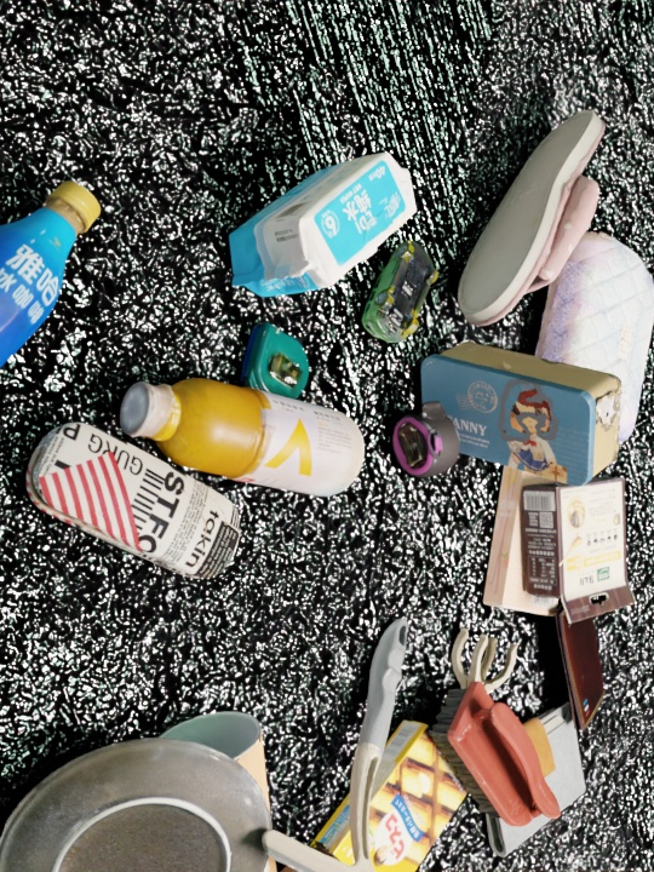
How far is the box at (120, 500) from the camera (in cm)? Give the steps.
Opposite edges: (33, 452), (235, 550)
Real size ~ 15.2 cm
Size in pixels = sqrt((235 - 33)**2 + (550 - 452)**2) = 225 px
Focal length ~ 1110 px
Distance = focal length * real size / size in pixels = 1110 * 15.2 / 225 = 75.0 cm
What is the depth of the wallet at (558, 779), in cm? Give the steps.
Opposite edges: (566, 703), (503, 856)
Real size ~ 16.0 cm
Size in pixels = sqrt((566 - 503)**2 + (856 - 703)**2) = 165 px
Distance = focal length * real size / size in pixels = 1110 * 16.0 / 165 = 107.6 cm
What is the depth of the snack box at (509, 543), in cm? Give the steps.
Opposite edges: (540, 477), (519, 612)
Real size ~ 13.2 cm
Size in pixels = sqrt((540 - 519)**2 + (612 - 477)**2) = 137 px
Distance = focal length * real size / size in pixels = 1110 * 13.2 / 137 = 106.9 cm
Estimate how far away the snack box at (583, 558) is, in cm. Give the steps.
Opposite edges: (576, 485), (576, 622)
Real size ~ 13.0 cm
Size in pixels = 622 - 485 = 137 px
Distance = focal length * real size / size in pixels = 1110 * 13.0 / 137 = 105.3 cm
